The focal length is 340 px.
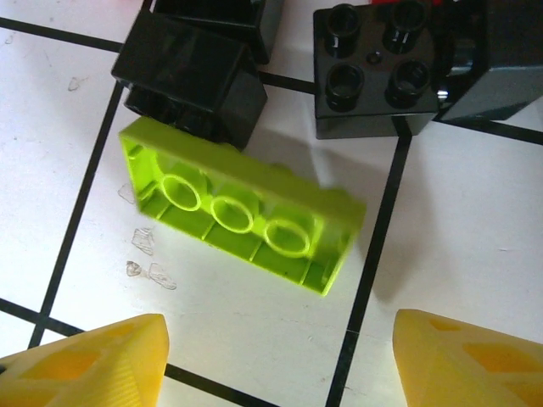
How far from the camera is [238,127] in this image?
9.7 cm

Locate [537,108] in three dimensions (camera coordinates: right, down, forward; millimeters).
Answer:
(79, -29, 98)

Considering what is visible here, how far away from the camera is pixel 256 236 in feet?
0.324

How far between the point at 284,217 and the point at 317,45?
0.153 ft

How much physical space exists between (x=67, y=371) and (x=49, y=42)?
119mm

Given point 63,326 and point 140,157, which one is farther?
point 63,326

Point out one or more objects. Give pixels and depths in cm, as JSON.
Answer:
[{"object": "lime oblong brick", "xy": [241, 212], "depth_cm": 9.4}]

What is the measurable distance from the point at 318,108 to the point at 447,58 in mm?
32

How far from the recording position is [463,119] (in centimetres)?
10.0

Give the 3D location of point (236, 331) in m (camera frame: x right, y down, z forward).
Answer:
(-0.011, 0.039, 0.104)

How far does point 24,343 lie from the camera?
0.114m

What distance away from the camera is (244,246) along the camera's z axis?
0.326 ft

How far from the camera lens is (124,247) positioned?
0.112 metres

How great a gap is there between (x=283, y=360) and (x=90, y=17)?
14.0 centimetres

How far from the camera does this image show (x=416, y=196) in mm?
101

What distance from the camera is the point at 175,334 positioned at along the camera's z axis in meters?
0.106
